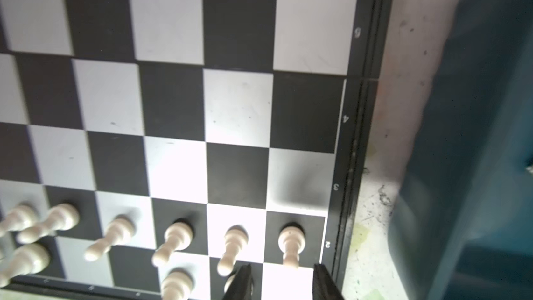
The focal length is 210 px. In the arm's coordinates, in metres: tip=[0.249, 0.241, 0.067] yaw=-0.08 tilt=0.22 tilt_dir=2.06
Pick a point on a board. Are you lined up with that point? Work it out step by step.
Board: at (174, 100)
Going straight down, the gripper lands at: (285, 232)
Error right in the picture: about -0.061 m
Error up in the picture: about 0.069 m
Picture right, in the arm's axes = (cos(yaw), sin(yaw)) = (cos(-0.08), sin(-0.08)) = (0.997, -0.080)
Picture up, in the arm's axes = (-sin(yaw), cos(yaw)) = (0.080, 0.997)
Move = error right * picture right + error up * picture up = -0.061 * (0.997, -0.080) + 0.069 * (0.080, 0.997) = (-0.055, 0.074) m
New position = tip + move = (0.249, 0.241) + (-0.055, 0.074) = (0.194, 0.315) m
Distance to move = sqrt((-0.055)^2 + 0.074^2) = 0.092 m
Lined up (within 0.02 m)? 0.092 >= 0.02, so no
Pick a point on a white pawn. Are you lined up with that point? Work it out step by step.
White pawn: at (121, 228)
Going straight down, the gripper lands at: (285, 232)
Error right in the picture: about -0.102 m
Error up in the picture: about -0.003 m
Picture right, in the arm's axes = (cos(yaw), sin(yaw)) = (cos(-0.08), sin(-0.08)) = (0.997, -0.080)
Picture up, in the arm's axes = (-sin(yaw), cos(yaw)) = (0.080, 0.997)
Move = error right * picture right + error up * picture up = -0.102 * (0.997, -0.080) + (-0.003) * (0.080, 0.997) = (-0.102, 0.005) m
New position = tip + move = (0.249, 0.241) + (-0.102, 0.005) = (0.147, 0.246) m
Distance to move = sqrt((-0.102)^2 + 0.005^2) = 0.102 m
Lined up (within 0.02 m)? 0.102 >= 0.02, so no
